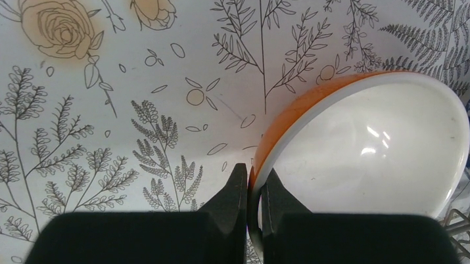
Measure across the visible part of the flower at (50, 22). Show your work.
Real span ~ 2.6 cm
Opposite edges: (30, 40), (76, 0)
Apparent span = sqrt((76 - 30)**2 + (40 - 0)**2) = 61 px
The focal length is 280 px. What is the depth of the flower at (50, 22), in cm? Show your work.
Distance = focal length * real span / apparent span = 280 * 2.6 / 61 = 11.9 cm
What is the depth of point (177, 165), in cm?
16.5
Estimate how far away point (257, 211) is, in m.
0.11
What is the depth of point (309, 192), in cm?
17.6
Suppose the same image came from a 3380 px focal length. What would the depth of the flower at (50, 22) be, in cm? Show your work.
Distance = focal length * real span / apparent span = 3380 * 2.6 / 61 = 144.1 cm
